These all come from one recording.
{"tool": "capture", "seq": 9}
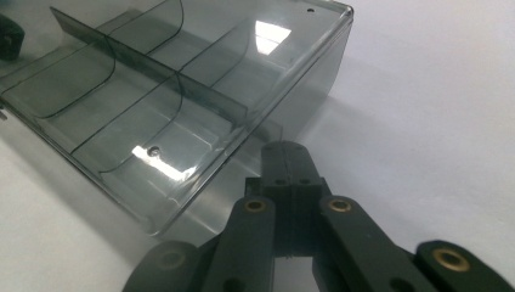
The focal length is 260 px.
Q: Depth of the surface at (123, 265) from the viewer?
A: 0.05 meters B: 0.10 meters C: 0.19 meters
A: B: 0.10 meters
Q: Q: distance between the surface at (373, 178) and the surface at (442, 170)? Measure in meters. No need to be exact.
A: 0.03 meters.
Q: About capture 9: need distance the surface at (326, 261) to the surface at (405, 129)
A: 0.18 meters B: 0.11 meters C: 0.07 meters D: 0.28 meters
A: B: 0.11 meters
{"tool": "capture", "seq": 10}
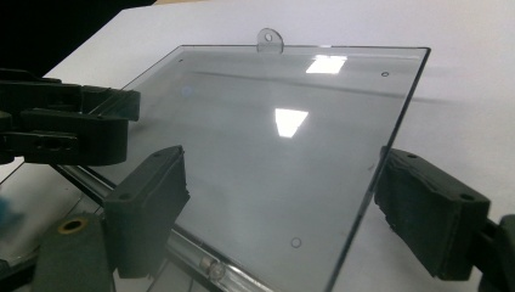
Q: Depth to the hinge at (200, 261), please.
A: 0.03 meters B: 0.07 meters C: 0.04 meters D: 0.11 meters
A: B: 0.07 meters
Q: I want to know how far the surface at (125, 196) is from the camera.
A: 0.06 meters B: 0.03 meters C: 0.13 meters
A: A: 0.06 meters
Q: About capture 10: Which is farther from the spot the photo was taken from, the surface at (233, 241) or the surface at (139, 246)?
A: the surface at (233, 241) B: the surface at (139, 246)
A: A: the surface at (233, 241)
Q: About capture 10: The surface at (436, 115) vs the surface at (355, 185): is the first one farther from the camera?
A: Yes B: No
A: A: Yes
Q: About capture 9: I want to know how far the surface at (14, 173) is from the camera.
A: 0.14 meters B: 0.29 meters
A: A: 0.14 meters
